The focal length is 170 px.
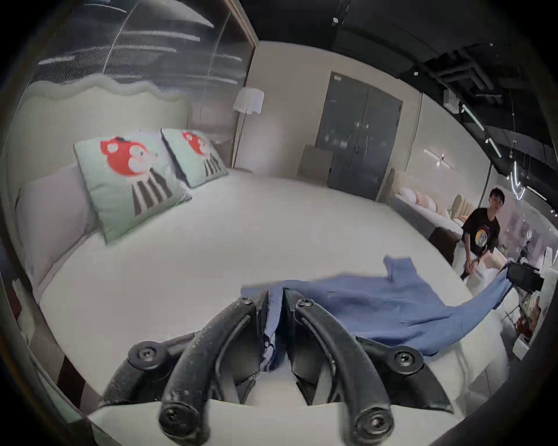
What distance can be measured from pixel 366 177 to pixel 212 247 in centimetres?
304.5

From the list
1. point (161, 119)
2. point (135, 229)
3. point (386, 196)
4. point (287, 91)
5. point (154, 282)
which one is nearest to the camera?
point (154, 282)

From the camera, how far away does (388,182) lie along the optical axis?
2.610 meters

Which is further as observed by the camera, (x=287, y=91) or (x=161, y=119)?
(x=287, y=91)

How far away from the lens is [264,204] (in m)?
0.758

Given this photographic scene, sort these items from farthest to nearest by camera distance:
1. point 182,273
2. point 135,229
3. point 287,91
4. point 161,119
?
1. point 287,91
2. point 161,119
3. point 135,229
4. point 182,273

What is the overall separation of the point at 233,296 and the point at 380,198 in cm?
331.7

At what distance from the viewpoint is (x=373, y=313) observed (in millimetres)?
278

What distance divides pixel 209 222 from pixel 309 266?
0.357m

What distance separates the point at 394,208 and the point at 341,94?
2.144 metres

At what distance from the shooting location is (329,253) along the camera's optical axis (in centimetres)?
51.2

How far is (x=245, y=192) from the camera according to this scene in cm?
85.6

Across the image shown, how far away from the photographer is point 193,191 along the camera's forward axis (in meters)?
0.751

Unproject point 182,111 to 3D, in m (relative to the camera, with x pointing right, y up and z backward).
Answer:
(-0.800, 0.926, -1.012)

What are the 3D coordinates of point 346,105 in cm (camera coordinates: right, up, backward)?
(113.1, 197.3, -218.1)

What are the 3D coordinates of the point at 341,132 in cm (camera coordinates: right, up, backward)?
(106.1, 152.9, -241.3)

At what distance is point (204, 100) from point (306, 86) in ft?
5.766

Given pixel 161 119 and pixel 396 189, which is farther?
pixel 396 189

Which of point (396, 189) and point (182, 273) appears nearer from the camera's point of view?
point (182, 273)

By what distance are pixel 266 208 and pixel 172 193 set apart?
401mm

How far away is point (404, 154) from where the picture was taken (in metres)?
2.396

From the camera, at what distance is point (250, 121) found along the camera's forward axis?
7.972 ft

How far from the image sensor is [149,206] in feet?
1.435
